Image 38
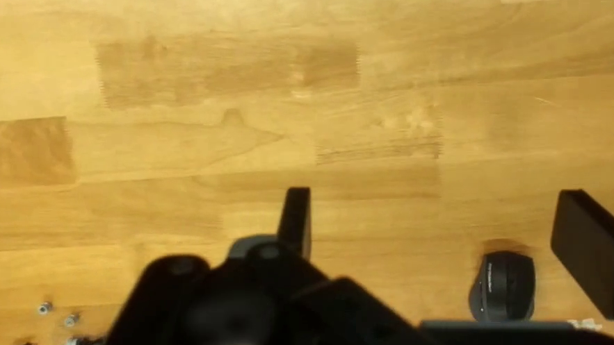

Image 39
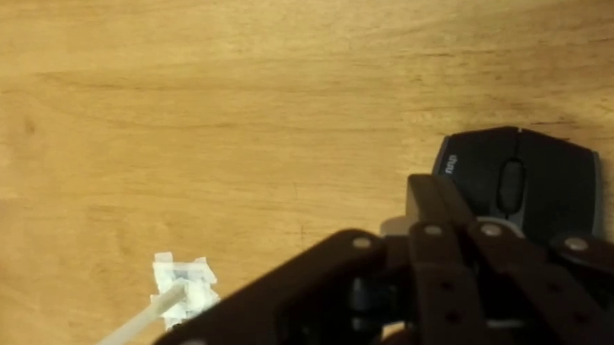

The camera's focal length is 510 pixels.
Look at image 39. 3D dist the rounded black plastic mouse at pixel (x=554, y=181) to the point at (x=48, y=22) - 28.0 cm
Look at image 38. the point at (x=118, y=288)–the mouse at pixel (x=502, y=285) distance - 44.8 cm
